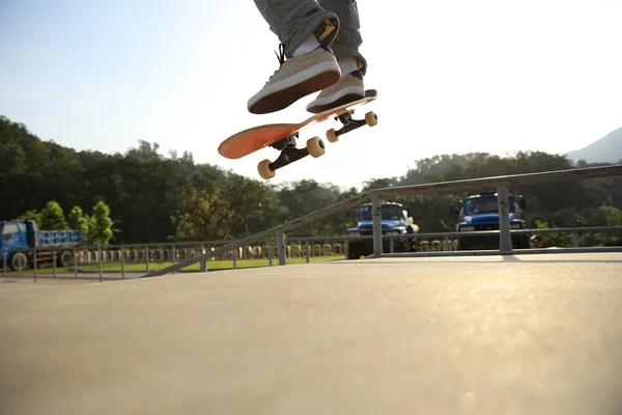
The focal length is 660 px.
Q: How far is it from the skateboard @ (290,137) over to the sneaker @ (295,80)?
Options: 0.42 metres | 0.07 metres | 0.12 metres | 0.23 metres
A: 0.42 metres
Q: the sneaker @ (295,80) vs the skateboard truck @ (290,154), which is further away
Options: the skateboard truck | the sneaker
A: the skateboard truck
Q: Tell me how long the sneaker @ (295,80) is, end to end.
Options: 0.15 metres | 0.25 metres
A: 0.25 metres
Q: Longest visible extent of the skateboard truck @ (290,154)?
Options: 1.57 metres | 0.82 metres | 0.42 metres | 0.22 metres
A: 0.22 metres
